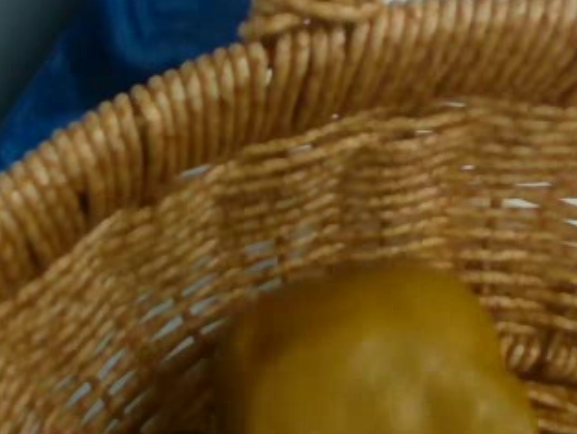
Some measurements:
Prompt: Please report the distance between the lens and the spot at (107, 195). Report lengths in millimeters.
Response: Approximately 207 millimeters.

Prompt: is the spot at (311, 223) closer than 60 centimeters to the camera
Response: Yes.

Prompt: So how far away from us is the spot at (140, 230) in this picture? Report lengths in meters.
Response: 0.218 meters.

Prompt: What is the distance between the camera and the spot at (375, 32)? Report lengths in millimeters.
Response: Its depth is about 206 millimeters.

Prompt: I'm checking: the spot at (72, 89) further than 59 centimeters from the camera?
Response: No.

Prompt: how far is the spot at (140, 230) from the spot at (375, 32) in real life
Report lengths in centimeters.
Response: I'd say 5.8 centimeters.

